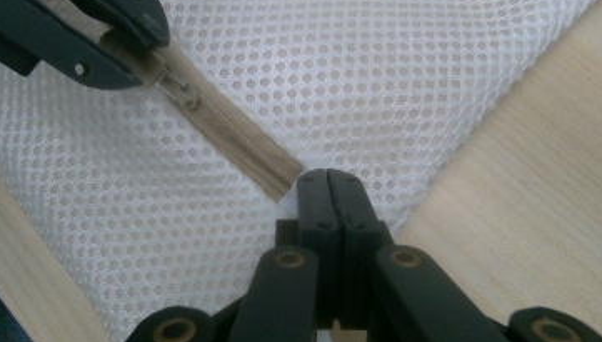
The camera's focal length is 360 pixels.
pixel (564, 30) observed depth: 11.8 cm
lens-to-pixel (117, 122) distance: 11.6 cm
pixel (486, 24) observed depth: 12.0 cm
estimated depth of pixel (55, 262): 11.7 cm
